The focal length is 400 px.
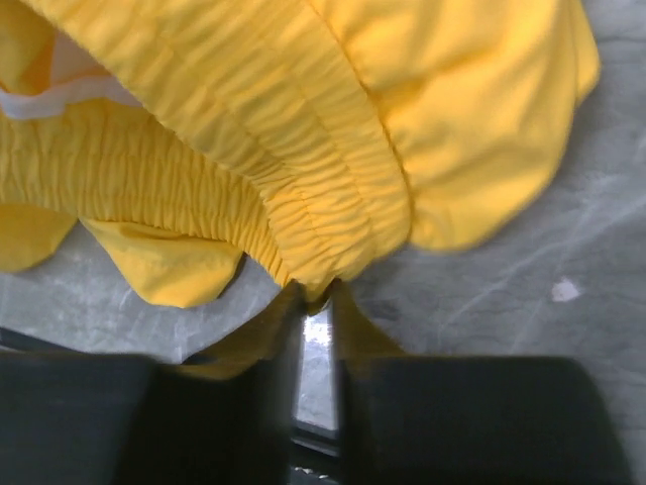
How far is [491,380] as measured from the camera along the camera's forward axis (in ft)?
0.11

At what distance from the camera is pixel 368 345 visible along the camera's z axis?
0.09 m

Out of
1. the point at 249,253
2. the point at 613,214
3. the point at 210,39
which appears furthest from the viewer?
the point at 249,253

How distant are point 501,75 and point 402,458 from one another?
0.335 ft

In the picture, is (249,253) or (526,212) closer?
(526,212)

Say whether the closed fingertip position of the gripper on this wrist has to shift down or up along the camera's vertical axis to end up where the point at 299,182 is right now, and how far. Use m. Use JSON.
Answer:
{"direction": "up", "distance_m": 0.037}

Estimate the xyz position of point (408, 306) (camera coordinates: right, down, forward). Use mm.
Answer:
(31, 27, 160)

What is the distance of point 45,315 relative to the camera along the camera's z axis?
0.24 m

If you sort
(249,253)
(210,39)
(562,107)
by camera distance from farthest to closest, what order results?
(249,253), (562,107), (210,39)

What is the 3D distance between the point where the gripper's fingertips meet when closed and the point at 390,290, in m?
0.03

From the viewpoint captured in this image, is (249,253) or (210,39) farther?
(249,253)

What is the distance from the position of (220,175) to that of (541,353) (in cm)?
14.5

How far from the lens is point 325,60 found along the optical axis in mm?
100

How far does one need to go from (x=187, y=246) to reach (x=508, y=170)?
0.14m

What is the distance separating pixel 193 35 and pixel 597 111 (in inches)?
5.32

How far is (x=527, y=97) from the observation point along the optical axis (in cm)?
10.5

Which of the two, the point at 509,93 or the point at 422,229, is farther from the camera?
the point at 422,229

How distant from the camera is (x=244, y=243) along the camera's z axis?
0.18 m

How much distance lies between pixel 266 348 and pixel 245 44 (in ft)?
0.23

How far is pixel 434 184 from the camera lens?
12.4cm

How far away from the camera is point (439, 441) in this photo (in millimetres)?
30

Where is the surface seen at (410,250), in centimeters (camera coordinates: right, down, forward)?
(3.2, 0.4, 16.0)

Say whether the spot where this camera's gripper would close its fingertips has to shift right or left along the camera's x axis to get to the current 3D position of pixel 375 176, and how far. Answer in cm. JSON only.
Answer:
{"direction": "right", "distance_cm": 1.9}

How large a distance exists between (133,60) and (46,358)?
0.08 m

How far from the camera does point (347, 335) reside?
0.297 ft

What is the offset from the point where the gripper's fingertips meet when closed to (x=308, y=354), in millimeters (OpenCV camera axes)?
(-5, 32, 25)

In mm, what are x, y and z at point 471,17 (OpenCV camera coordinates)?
(35, -56, 98)
